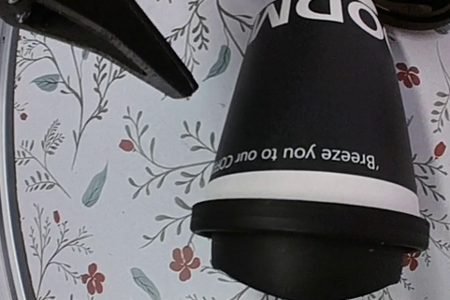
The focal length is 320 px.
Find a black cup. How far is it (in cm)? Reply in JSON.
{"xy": [310, 217], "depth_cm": 7.8}
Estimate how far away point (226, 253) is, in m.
0.09
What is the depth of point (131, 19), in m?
0.07
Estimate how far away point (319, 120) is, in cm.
9.0
